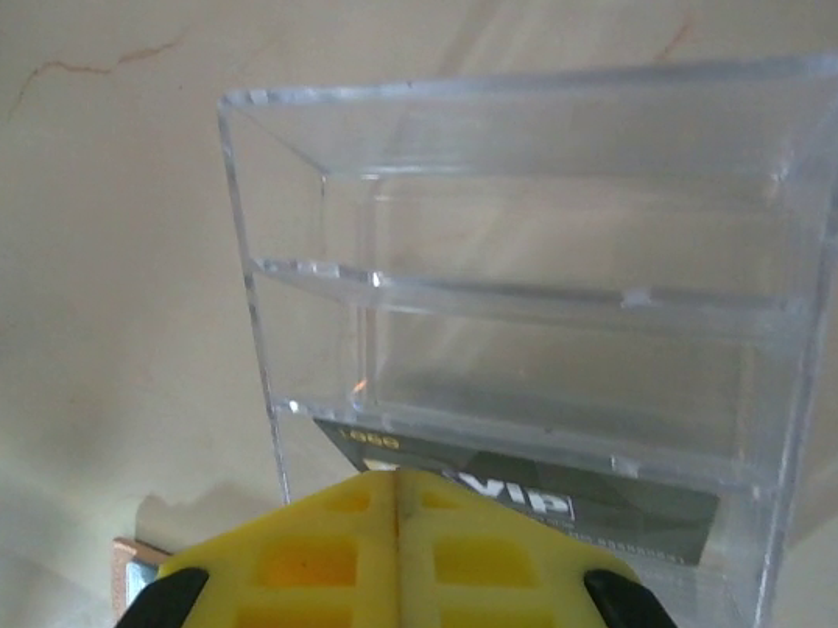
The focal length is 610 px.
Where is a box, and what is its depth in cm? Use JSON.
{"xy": [541, 290], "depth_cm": 16.0}
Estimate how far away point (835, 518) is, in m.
0.140
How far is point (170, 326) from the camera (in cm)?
21.8
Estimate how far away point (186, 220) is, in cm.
20.6
